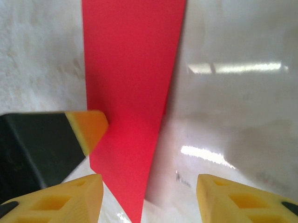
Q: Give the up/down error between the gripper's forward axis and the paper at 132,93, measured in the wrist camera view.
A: Looks like 2.8 centimeters up.
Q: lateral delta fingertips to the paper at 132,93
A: It's 1.2 centimeters left.
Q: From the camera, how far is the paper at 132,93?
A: Somewhere near 13.4 centimeters.
